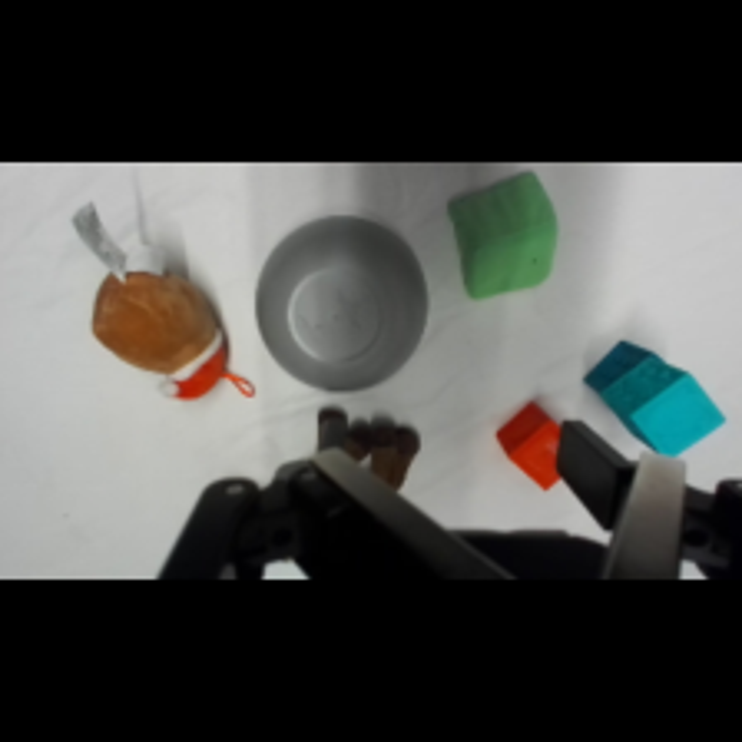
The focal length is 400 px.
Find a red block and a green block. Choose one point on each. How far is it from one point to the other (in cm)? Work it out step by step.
Red block: pixel (534, 445), depth ~ 40.2 cm
Green block: pixel (501, 236), depth ~ 35.8 cm
Gap across the image ~ 20.0 cm
Depth gap = 40.2 - 35.8 = 4.4 cm
Total distance = sqrt(gap across the image**2 + depth gap**2) = sqrt(20.0**2 + 4.4**2) = 20.5 cm
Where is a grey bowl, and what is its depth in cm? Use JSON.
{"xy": [342, 303], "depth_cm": 35.2}
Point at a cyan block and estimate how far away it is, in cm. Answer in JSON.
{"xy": [654, 395], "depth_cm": 35.6}
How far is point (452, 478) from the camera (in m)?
0.470
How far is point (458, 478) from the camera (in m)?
0.470
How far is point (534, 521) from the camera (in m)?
0.485
